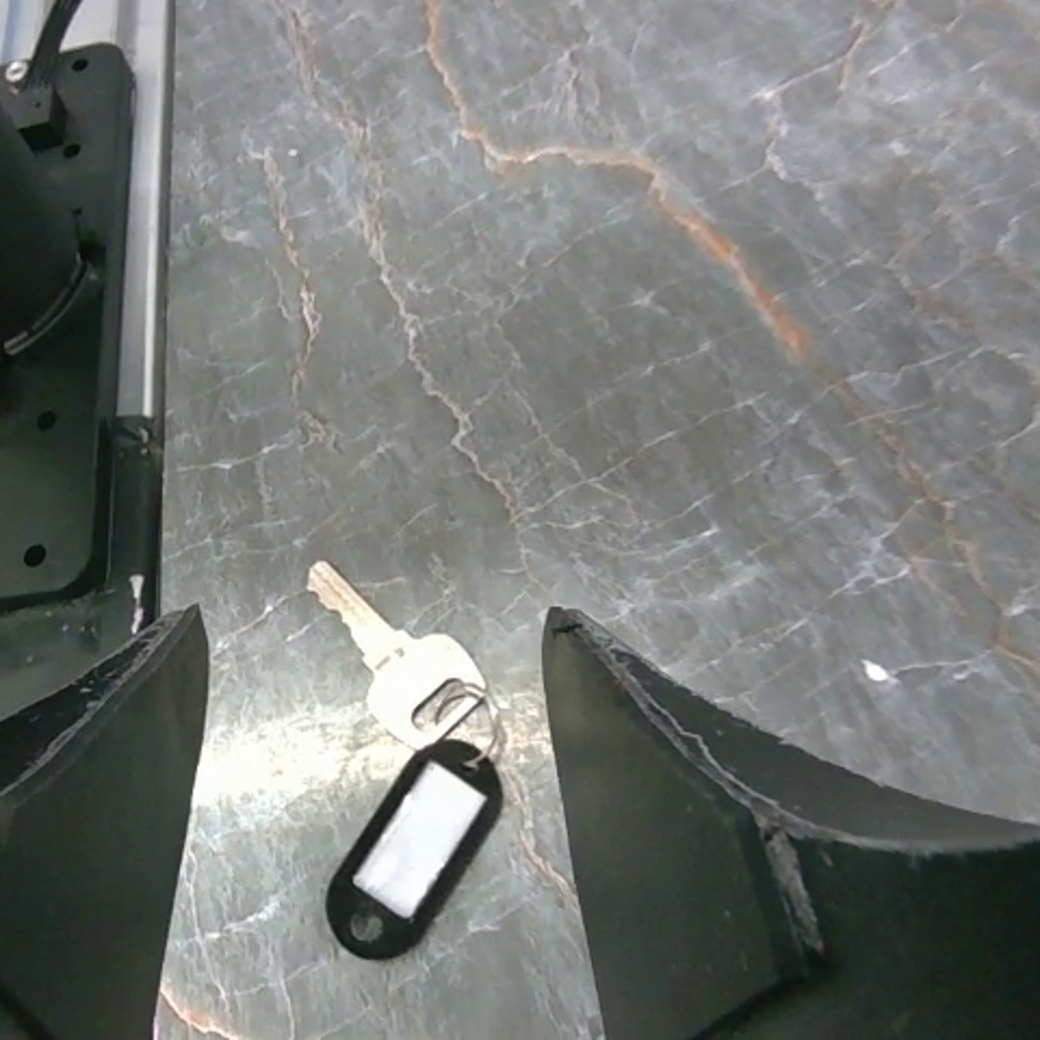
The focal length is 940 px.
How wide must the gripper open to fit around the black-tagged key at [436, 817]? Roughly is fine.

1 inch

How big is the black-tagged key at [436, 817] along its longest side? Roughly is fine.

2 inches

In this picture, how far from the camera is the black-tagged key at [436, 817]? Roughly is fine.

8 inches

